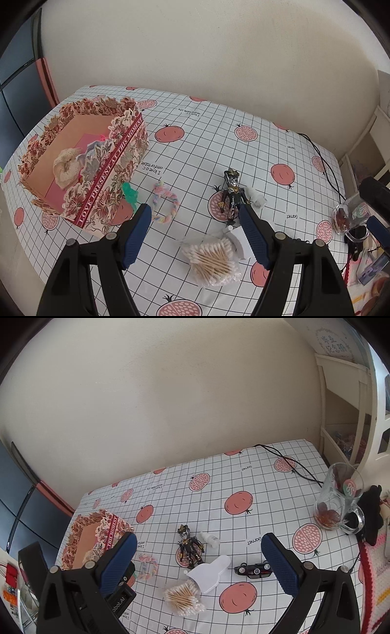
**Could you figure out which of the spot at (282, 481) and the pomegranate-print tablecloth at (195, 507) is farther away?**
The pomegranate-print tablecloth at (195, 507).

**Is the spot at (81, 457) set back farther from the camera than the spot at (307, 451)? Write 1 for yes and 0 for no.**
1

**How far away does the spot at (230, 593) sit from the point where this was shot? Roughly is fine. Spell it out.**
Twenty-three centimetres.

**Nearer to camera: the spot at (272, 469), or the spot at (317, 446)?**
The spot at (272, 469).

